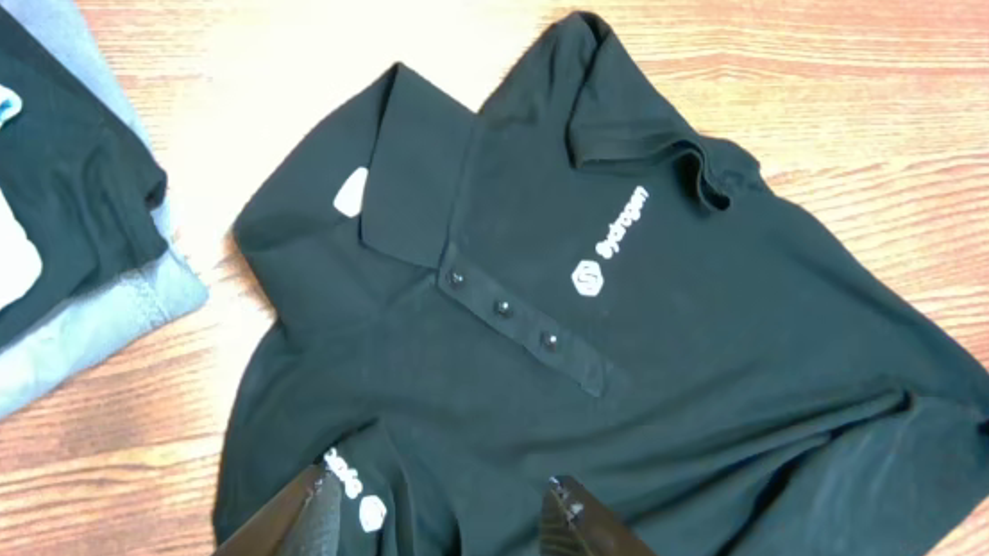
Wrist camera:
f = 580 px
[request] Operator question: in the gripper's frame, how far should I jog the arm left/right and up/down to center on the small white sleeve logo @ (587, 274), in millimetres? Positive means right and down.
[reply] [97, 90]
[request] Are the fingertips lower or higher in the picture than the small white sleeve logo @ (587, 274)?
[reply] lower
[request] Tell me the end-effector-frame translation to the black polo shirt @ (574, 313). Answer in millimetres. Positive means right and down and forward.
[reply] [87, 112, 272]
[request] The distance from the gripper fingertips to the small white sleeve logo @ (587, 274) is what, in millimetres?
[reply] 317
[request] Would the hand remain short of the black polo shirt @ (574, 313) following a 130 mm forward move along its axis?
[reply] yep
